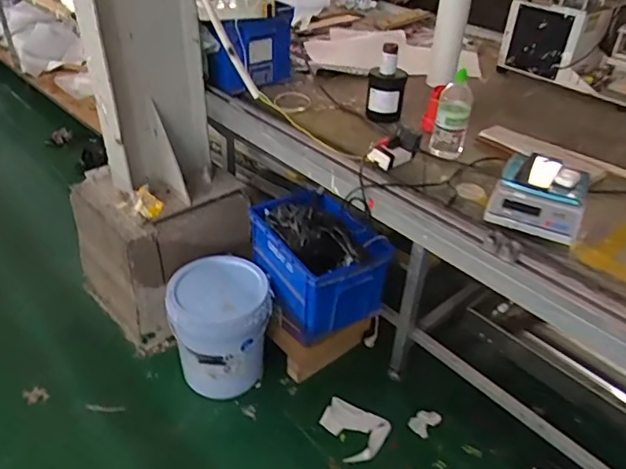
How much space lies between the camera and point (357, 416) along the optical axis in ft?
5.537

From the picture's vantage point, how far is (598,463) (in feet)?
4.376

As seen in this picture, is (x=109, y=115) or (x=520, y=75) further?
(x=520, y=75)

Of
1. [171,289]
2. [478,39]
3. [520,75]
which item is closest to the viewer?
[171,289]

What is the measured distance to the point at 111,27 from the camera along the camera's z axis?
4.889ft

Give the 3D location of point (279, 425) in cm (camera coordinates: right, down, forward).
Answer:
(-10.6, 60.0, 164.7)

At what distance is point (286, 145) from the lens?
148.7 cm

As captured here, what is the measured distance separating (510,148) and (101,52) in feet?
3.837

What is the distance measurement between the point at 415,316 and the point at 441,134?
0.606m

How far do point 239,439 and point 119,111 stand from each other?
1.066 m

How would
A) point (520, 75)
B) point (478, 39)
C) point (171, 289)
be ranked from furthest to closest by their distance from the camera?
point (478, 39)
point (520, 75)
point (171, 289)

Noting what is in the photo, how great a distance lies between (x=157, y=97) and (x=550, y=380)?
150.5 cm

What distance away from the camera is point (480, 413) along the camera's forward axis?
62.90 inches

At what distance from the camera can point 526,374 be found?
164.5 cm

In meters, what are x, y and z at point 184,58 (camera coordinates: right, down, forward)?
(-0.404, -0.554, 1.652)

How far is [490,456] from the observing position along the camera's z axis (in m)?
1.558

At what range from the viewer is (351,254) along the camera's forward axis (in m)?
1.463

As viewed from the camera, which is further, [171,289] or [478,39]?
[478,39]

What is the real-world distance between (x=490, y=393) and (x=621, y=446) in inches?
16.43

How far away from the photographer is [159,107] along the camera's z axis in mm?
1665

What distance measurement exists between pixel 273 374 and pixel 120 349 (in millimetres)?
584

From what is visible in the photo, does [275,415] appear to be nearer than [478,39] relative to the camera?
Yes

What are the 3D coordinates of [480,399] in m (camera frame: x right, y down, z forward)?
(0.510, 0.501, 1.593)
